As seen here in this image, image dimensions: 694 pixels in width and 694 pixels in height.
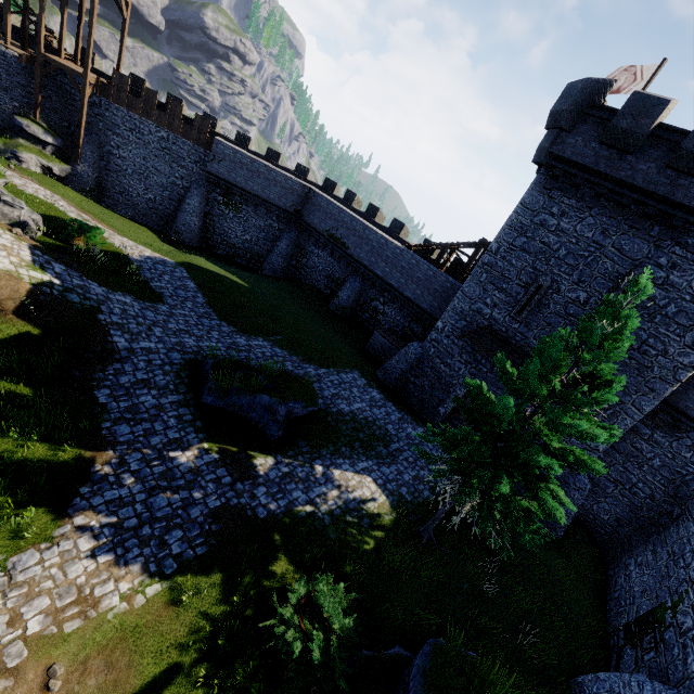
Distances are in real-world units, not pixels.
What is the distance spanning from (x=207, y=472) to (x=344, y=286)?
1884 centimetres

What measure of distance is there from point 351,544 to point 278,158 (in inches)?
1256

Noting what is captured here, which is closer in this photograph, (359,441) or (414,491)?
(414,491)

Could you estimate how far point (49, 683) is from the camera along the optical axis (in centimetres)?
633

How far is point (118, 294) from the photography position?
1493 centimetres

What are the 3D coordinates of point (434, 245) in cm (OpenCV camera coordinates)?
(601, -699, 2391)

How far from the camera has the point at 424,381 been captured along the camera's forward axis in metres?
20.5

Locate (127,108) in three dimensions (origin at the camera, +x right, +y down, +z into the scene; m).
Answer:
(-16.70, -18.10, 26.39)

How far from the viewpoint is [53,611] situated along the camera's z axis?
23.1 ft

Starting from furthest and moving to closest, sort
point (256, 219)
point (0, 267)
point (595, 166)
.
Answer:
point (256, 219) → point (595, 166) → point (0, 267)

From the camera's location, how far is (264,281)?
1057 inches

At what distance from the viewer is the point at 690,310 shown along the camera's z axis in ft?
44.4

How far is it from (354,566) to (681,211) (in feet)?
57.2

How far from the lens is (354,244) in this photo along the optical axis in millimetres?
26750

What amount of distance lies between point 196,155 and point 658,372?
32979 millimetres

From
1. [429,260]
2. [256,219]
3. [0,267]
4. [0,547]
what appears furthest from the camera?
[256,219]

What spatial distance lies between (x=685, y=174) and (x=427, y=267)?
41.5 feet

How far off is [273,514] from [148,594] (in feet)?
12.1

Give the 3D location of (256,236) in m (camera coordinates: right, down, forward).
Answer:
(-8.17, -9.93, 31.31)

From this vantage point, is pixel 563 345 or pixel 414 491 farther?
pixel 414 491

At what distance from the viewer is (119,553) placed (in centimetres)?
830

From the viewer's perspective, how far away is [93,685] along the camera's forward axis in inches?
261

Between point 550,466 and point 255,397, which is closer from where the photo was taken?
point 550,466
